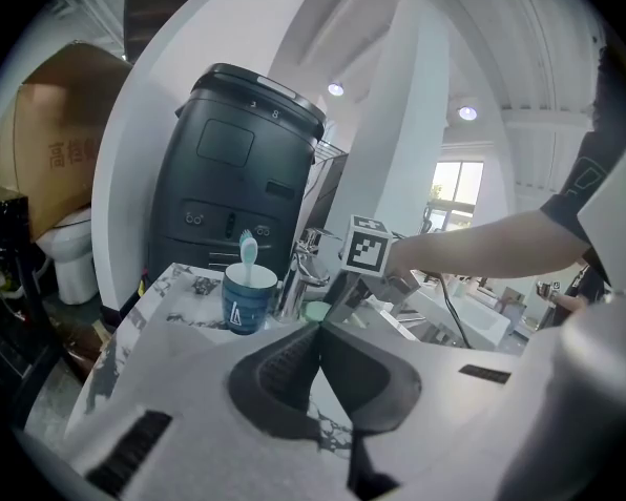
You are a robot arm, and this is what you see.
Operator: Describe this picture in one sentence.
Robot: A dark gripper points towards a marbled counter with a metal faucet and a blue cup holding a toothbrush, while someone's arm reaches in from the right.
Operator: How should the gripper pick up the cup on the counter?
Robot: Grip it gently around its sides and keep it upright so that what's standing in it doesn't fall out.
Operator: What is the range offset of the tall black appliance at 234,176 behind pixel 348,367? Tell me briefly.
Robot: Around 37 centimetres deeper.
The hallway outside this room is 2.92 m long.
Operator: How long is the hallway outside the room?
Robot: The hallway is 2.92 m long.
Operator: From this vantage point, how far off is the blue cup at 250,296? Answer in a sentence.
Robot: The camera is 19 centimetres from the blue cup at 250,296.
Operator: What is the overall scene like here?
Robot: It is a bright indoor space with white walls and ceiling lights, seen through a wide, rounded lens. A tall dark container-like object stands behind a marbled counter, with a large cardboard box and a white toilet-like fixture on the left. On the right, a person's bare arm reaches in near a white cube with black-and-white square patterns.
Operator: How far does the camera sit from the toothbrush at 248,248? Answer in a sentence.
Robot: The camera is 13 centimetres from the toothbrush at 248,248.
